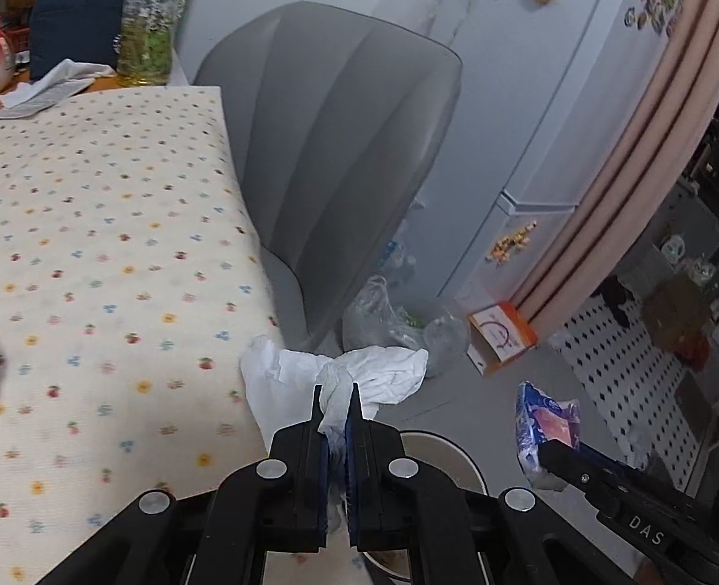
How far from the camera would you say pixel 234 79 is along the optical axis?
0.569 meters

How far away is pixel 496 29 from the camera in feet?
2.510

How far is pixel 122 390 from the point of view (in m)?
0.162

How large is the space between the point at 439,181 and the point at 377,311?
43.6 centimetres

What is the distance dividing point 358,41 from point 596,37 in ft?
1.826

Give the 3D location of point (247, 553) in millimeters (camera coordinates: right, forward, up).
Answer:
(-17, 48, -42)

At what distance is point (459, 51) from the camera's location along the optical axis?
34.79 inches

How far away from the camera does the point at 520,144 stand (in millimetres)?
832

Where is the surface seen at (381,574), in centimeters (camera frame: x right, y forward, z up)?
(3.1, 33.5, -31.5)

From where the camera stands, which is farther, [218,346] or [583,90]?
[583,90]

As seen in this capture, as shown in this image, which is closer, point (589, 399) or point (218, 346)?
point (218, 346)

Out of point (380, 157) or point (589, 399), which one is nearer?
point (380, 157)

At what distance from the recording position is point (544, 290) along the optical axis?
4.294 ft

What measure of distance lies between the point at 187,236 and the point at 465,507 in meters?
0.251

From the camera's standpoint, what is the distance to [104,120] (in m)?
0.329

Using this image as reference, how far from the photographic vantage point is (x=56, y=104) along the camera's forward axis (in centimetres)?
32.6

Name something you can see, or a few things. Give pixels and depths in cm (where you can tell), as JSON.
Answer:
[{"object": "table", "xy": [88, 203], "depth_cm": 24.0}, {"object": "grey chair", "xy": [333, 154], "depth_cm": 57.4}, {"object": "crumpled white tissue", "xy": [333, 378]}]

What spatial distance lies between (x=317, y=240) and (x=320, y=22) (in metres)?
0.399
